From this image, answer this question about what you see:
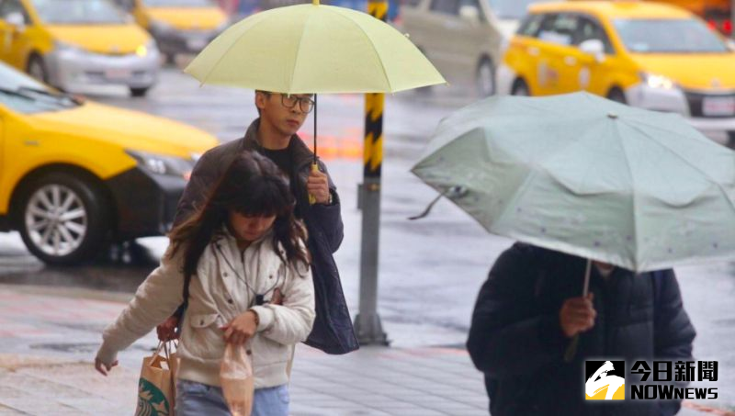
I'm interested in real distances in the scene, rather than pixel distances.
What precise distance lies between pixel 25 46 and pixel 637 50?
11951mm

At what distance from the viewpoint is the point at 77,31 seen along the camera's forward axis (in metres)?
48.7

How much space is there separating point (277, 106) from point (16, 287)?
11414 mm

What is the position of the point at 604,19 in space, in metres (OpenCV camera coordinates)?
(3.07, -2.44, 41.00)

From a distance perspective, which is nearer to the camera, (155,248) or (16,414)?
(16,414)

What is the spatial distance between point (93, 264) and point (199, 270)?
1464 cm

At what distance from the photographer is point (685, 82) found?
38.1 meters

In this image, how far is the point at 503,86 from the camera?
44500 millimetres

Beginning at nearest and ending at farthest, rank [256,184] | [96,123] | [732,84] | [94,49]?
[256,184]
[96,123]
[732,84]
[94,49]

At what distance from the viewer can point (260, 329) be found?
8750mm

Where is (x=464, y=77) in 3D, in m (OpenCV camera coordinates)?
(1.64, -2.21, 53.53)

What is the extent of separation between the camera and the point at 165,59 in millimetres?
67187

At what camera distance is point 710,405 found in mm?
16281

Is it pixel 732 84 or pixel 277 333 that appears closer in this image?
pixel 277 333

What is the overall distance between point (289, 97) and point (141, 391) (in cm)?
121

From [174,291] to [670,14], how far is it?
33530 millimetres

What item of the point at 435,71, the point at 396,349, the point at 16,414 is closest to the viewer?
the point at 435,71

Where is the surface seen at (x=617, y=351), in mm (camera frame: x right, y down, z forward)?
(696, 399, 8789)

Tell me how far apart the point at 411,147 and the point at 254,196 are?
101 feet

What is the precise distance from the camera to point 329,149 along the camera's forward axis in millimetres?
38875

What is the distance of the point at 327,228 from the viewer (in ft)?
33.3

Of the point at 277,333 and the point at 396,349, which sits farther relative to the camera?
the point at 396,349

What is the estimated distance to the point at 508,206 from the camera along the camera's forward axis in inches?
323
